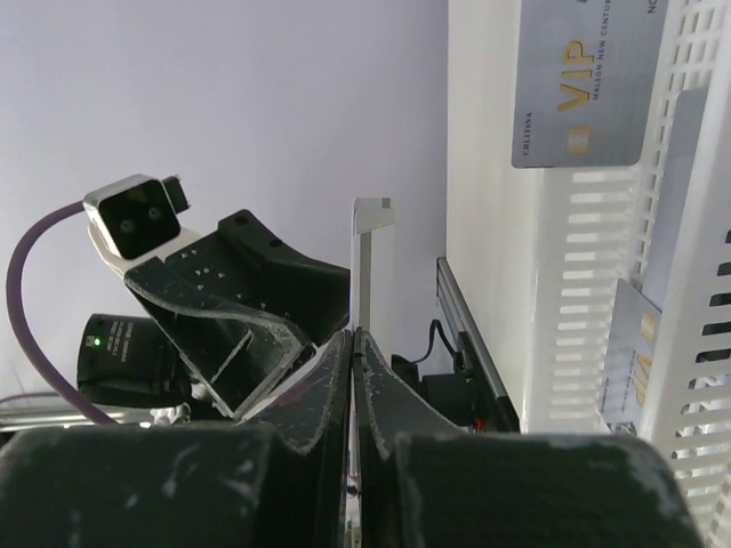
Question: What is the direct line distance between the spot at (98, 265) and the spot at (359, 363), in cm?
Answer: approx 80.2 cm

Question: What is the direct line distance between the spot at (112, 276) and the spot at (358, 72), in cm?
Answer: approx 53.9 cm

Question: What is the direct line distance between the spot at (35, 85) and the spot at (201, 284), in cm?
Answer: approx 61.3 cm

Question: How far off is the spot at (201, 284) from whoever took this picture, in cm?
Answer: Looks like 26.5 cm.

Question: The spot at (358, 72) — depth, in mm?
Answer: The camera is 656 mm from the spot at (358, 72).

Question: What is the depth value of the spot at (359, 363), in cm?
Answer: 11.0 cm from the camera.

